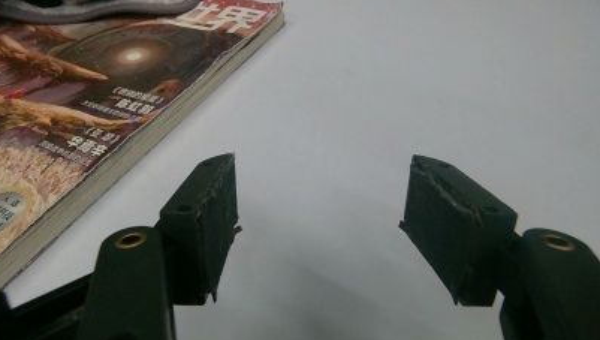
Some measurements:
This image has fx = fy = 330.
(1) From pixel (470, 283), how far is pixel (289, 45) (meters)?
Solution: 0.210 m.
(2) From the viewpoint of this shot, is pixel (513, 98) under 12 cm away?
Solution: No.
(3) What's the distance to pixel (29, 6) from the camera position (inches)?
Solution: 9.3 in.
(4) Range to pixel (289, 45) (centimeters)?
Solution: 23.9 cm.
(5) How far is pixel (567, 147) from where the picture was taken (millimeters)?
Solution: 181 mm.
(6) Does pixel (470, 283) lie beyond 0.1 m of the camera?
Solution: No.
